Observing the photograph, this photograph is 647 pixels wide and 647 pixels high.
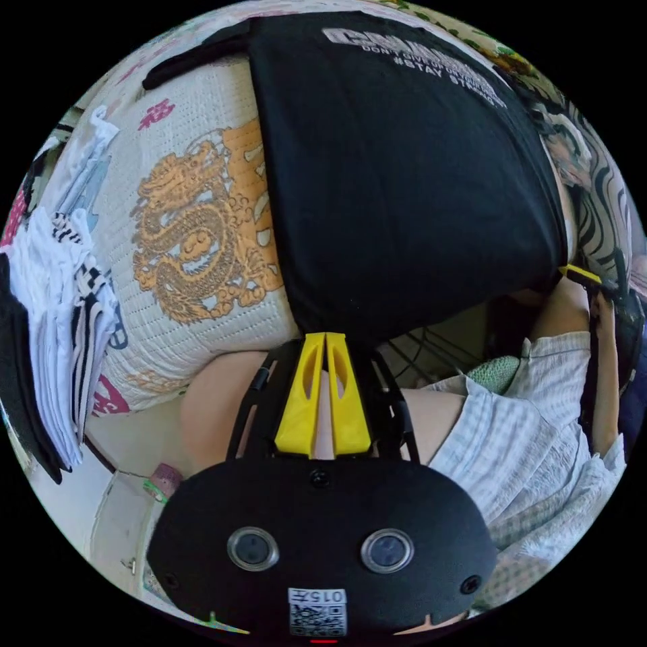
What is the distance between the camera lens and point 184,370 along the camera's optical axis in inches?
6.82

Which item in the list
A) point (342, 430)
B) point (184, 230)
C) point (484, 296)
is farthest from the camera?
point (484, 296)

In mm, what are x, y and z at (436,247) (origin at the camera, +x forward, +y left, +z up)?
(159, -108, 81)

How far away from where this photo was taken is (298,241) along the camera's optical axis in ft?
0.456

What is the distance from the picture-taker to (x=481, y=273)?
0.180 metres

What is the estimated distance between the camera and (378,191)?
0.133m

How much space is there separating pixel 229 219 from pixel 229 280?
1.98 inches

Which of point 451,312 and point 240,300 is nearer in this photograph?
point 240,300

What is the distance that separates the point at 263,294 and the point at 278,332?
39 mm

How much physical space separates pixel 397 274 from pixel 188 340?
8.20 inches

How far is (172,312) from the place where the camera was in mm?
134

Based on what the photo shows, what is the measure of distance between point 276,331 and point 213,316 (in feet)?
0.195

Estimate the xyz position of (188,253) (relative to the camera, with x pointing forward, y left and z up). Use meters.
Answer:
(0.124, 0.116, 0.063)

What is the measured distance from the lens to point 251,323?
0.521ft

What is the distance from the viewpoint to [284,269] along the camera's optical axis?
0.146 meters

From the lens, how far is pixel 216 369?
6.80 inches

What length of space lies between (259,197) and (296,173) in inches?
1.43

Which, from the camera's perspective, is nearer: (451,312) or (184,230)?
(184,230)

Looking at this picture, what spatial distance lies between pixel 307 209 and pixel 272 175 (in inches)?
1.64

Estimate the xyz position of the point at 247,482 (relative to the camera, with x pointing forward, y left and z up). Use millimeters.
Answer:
(42, 24, -45)

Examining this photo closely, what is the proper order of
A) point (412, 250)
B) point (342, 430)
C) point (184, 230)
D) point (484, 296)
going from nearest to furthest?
point (342, 430) < point (184, 230) < point (412, 250) < point (484, 296)

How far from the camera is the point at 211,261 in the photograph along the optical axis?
131mm
